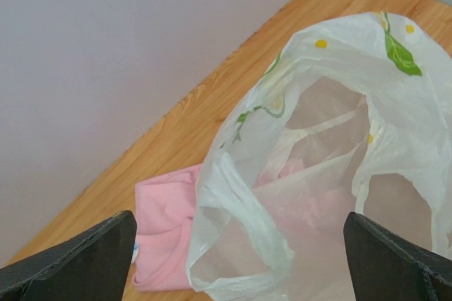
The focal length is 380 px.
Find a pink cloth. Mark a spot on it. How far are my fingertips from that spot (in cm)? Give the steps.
Where the fingertips would meet: at (239, 223), depth: about 14.9 cm
Pink cloth: at (163, 193), depth: about 55.2 cm
Forward = object depth - fingertip depth = 55.2 - 14.9 = 40.3 cm
Right of the fingertips: about -11.4 cm
Down from the fingertips: about 0.7 cm
Distance = sqrt(forward^2 + right^2 + down^2) = sqrt(40.3^2 + (-11.4)^2 + 0.7^2) = 41.9 cm
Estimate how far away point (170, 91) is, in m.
0.62
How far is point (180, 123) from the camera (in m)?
0.63
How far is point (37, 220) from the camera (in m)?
0.59
